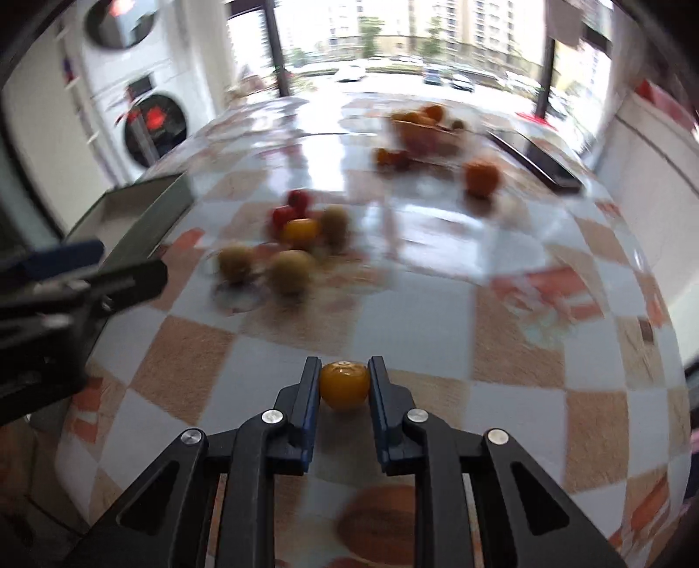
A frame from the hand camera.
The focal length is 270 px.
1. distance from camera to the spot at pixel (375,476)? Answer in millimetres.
~101 millimetres
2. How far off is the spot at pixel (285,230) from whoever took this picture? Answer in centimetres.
~17.4 centimetres
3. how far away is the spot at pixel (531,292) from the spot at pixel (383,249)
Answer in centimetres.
~10.8 centimetres
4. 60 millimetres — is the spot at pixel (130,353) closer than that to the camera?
no
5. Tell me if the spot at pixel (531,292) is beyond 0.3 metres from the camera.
no
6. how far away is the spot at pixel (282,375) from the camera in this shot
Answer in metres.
~0.135 metres
